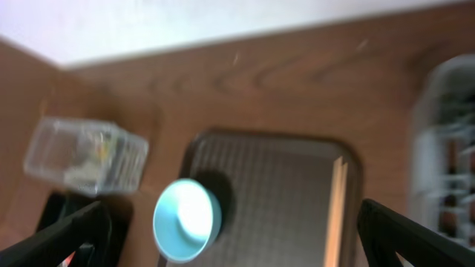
**Grasp planning: width of the light-blue bowl near (187, 214)?
A) 20.5 centimeters
B) 12.5 centimeters**
B)

**camera to the light-blue bowl near (187, 214) distance pls
A) 43.5 centimeters
B) 14.5 centimeters
C) 25.1 centimeters**
A)

